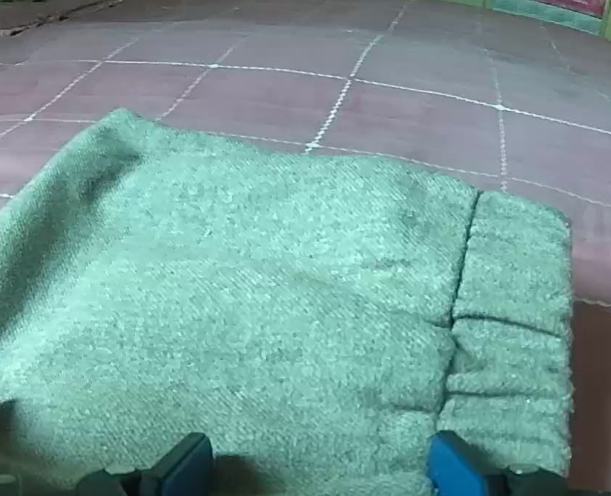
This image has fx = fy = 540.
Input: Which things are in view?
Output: A green cloth item, a mauve cover with a pale grid pattern, and two dark and blue gripper fingers are in view.
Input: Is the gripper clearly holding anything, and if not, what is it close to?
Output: Not clearly; it is close to green fabric.
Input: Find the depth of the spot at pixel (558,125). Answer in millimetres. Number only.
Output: 489
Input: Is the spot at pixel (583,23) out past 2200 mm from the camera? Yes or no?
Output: No
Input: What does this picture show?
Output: A green piece of fabric with a gathered band along one edge lies on a mauve surface patterned with pale crossing lines, with gripper fingers at the bottom of the view.
